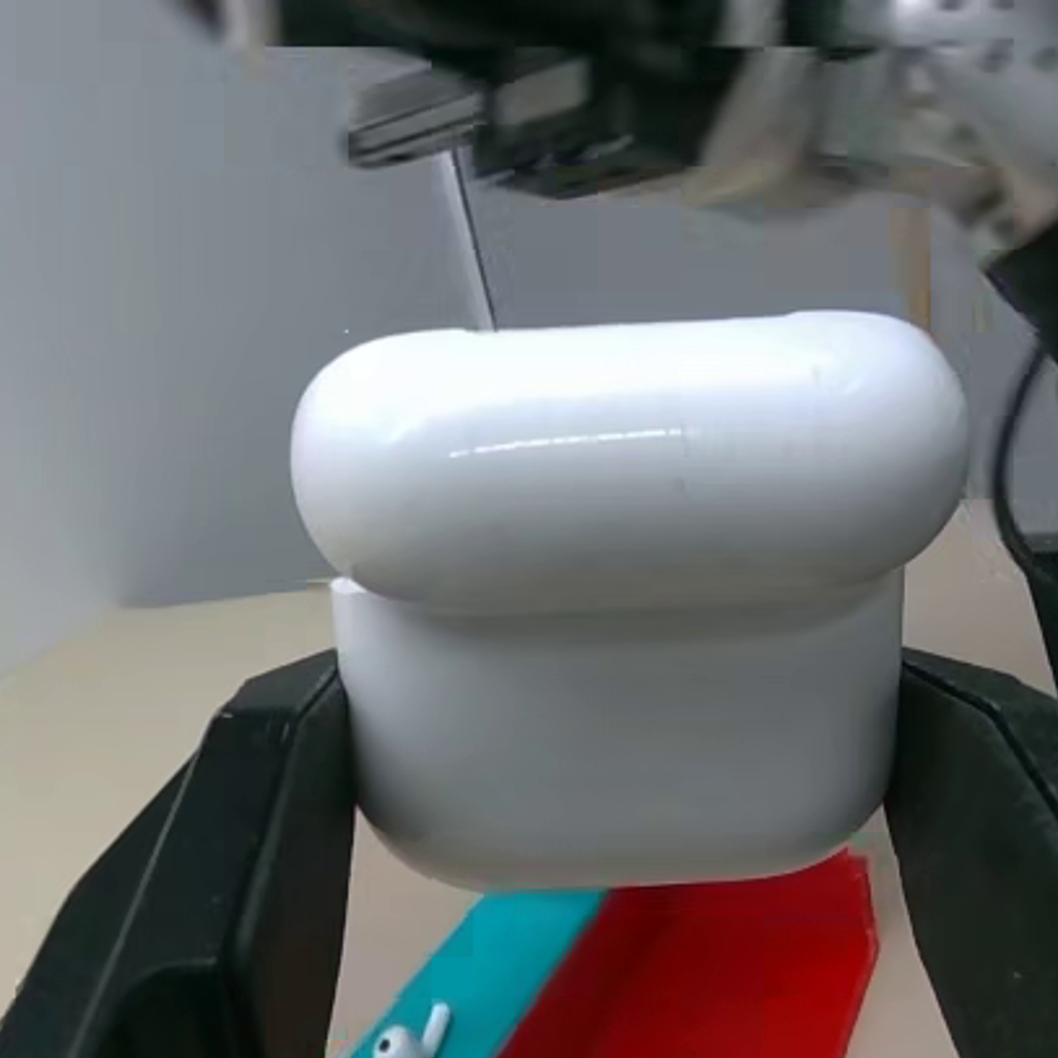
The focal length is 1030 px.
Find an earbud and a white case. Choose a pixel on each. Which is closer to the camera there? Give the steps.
Earbud: at (401, 1054), depth ≈ 30.0 cm
White case: at (622, 544), depth ≈ 7.3 cm
Compare the depths: 7.3 < 30.0
Answer: white case
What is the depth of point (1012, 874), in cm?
7.1
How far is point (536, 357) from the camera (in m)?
0.074
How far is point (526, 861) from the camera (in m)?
0.091
